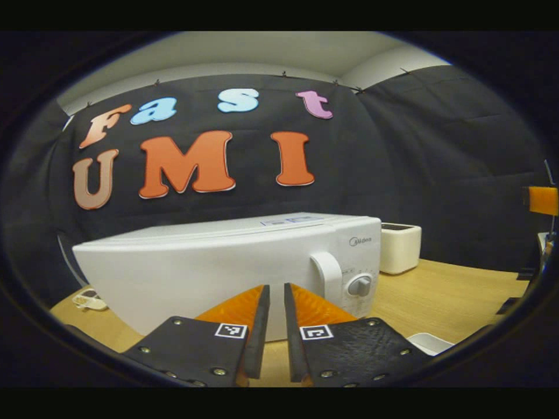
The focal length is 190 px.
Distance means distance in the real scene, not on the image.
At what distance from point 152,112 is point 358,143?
3.296 feet

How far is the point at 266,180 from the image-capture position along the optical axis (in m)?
0.70

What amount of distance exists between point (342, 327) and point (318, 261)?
101 millimetres

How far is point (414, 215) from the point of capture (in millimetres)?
774

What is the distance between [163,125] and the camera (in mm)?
603

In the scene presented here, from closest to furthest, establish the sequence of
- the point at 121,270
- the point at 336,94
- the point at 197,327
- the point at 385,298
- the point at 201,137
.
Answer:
1. the point at 197,327
2. the point at 121,270
3. the point at 385,298
4. the point at 201,137
5. the point at 336,94

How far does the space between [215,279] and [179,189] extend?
57.9 cm

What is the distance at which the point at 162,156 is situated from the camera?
1.950 feet

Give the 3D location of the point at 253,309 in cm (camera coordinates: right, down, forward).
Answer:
(-1.6, 6.8, 9.6)

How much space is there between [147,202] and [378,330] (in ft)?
2.52

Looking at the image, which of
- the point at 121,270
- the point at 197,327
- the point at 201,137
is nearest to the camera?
the point at 197,327

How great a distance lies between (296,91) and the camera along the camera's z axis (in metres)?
0.75

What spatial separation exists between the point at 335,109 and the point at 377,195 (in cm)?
54.3

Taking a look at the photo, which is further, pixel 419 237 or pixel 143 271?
pixel 419 237

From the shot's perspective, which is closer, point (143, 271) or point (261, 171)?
point (143, 271)

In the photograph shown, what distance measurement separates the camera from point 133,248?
138 millimetres

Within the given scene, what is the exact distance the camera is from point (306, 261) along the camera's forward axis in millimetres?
175

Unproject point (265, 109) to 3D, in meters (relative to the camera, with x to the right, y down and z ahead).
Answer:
(-0.057, -0.498, 0.707)

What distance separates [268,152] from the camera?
0.70 m

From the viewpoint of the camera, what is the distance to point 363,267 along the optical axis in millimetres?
199

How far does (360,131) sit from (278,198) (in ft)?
1.97

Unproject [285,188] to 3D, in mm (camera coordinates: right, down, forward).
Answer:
(24, -91, 719)

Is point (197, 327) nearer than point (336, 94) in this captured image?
Yes
